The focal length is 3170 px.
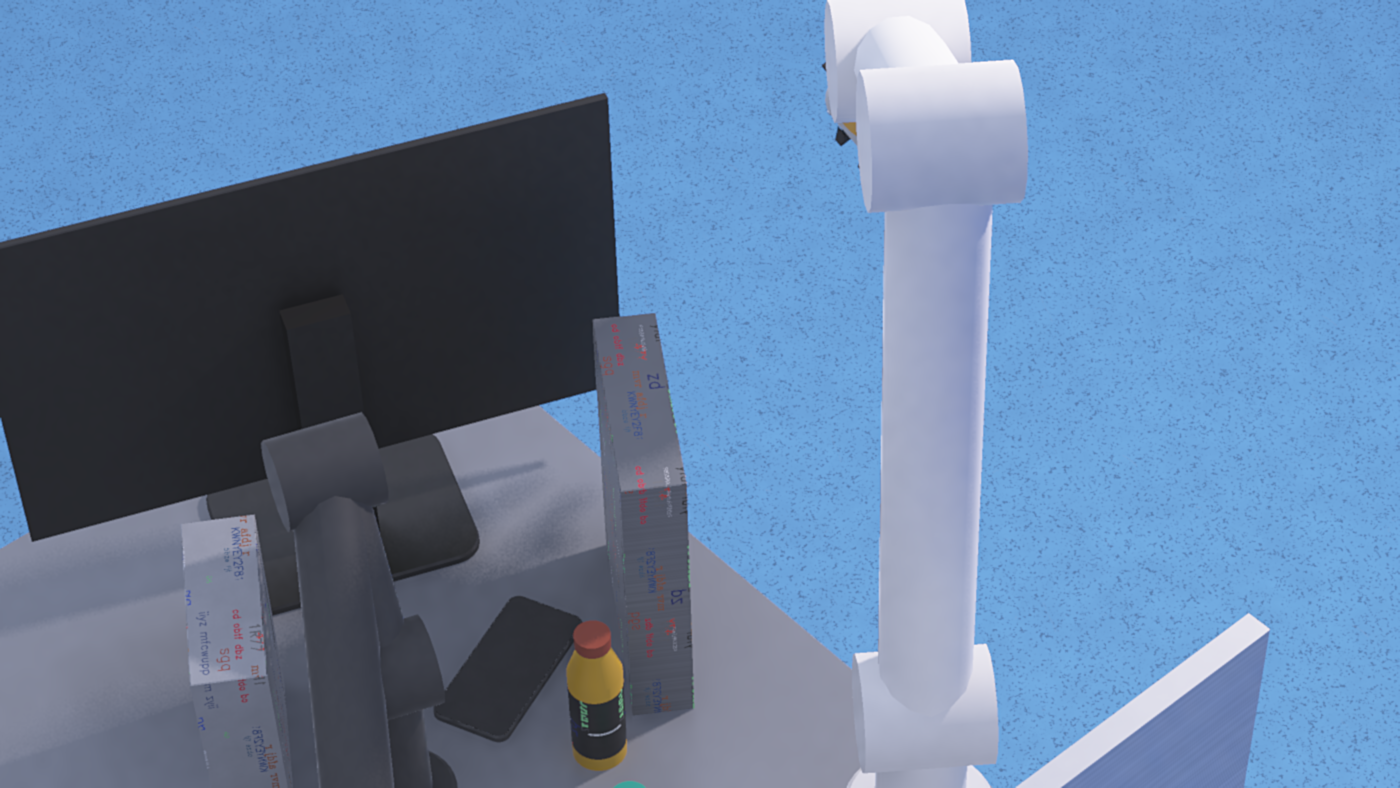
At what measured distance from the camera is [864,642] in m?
3.838

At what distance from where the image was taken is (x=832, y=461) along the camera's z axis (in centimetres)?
405.3

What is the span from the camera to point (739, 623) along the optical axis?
2760 millimetres

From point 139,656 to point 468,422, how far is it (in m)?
0.352

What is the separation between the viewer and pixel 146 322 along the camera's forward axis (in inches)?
102.51

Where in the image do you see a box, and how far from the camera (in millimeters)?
(644,512), 2512 millimeters

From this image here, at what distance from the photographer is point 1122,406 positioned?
4.112 meters

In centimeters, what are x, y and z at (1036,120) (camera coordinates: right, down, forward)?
(48.0, -39.0, 451.8)

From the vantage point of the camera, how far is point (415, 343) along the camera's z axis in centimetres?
272.6

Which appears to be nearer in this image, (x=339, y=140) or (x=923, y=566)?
(x=923, y=566)

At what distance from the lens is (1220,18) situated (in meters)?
4.672

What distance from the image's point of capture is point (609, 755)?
2637 mm

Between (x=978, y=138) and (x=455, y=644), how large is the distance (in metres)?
0.867

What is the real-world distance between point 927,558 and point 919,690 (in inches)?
5.49

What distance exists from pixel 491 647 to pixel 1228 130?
207.5cm

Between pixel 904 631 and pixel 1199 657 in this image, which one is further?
pixel 904 631

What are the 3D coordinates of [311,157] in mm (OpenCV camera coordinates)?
(-551, -335, 4492)

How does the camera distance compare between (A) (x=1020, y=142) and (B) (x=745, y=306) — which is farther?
(B) (x=745, y=306)

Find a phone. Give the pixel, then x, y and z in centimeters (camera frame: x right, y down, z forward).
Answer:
(508, 669), at (-16.4, 23.6, 271.8)
